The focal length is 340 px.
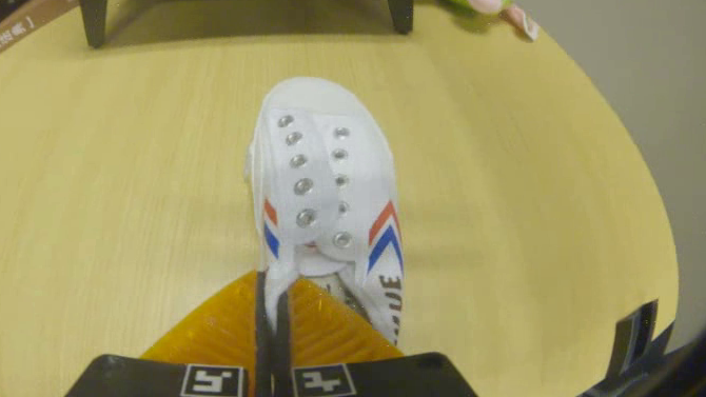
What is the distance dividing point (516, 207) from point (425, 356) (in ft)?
0.61

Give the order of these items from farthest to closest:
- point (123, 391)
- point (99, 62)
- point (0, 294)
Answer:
point (99, 62)
point (0, 294)
point (123, 391)

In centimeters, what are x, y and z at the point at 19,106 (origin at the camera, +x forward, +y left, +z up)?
(21.0, 32.4, 9.3)

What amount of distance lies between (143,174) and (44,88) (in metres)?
0.19

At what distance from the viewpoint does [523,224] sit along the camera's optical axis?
0.768 ft

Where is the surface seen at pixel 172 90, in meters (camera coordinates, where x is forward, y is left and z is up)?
(0.251, 0.152, 0.105)

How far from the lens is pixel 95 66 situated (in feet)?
0.82

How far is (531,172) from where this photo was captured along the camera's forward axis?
0.26 metres

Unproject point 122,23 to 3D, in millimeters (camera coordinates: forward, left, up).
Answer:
(284, 258, 231)

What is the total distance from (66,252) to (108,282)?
4.2 cm

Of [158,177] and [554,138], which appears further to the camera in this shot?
[554,138]

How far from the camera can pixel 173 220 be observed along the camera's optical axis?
7.73 inches

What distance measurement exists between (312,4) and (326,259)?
1.143 feet

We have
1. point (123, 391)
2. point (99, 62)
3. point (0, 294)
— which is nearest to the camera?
point (123, 391)

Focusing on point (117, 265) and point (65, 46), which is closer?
point (117, 265)

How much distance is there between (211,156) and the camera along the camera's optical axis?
0.23 metres

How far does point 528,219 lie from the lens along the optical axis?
0.778 ft

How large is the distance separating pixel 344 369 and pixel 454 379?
0.03 metres

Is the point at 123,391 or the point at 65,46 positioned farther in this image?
the point at 65,46

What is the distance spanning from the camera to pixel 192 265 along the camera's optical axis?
0.18 m

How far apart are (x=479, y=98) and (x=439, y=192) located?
13.1 cm

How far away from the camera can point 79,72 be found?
24.3 cm

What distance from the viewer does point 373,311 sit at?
0.479ft
